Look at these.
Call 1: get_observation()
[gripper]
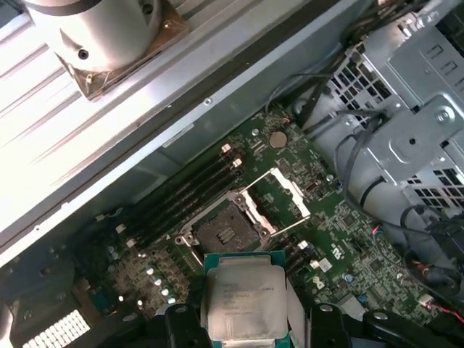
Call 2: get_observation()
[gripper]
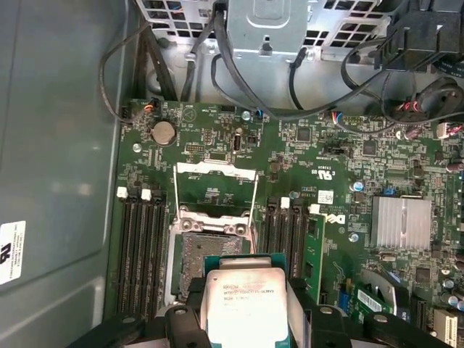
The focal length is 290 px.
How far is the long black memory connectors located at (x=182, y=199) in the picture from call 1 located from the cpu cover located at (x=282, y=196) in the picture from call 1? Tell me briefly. Somewhere around 11.6 centimetres.
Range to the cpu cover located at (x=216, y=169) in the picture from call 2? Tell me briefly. 25.3 centimetres, roughly.
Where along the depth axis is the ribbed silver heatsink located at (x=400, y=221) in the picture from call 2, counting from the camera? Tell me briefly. About 23.6 centimetres from the camera.
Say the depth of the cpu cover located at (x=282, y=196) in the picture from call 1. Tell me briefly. Somewhere near 33.1 centimetres.
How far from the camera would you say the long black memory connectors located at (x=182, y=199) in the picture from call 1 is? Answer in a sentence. The long black memory connectors located at (x=182, y=199) in the picture from call 1 sits about 33.2 centimetres away.
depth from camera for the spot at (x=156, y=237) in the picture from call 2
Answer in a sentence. The camera is 24.8 centimetres from the spot at (x=156, y=237) in the picture from call 2.
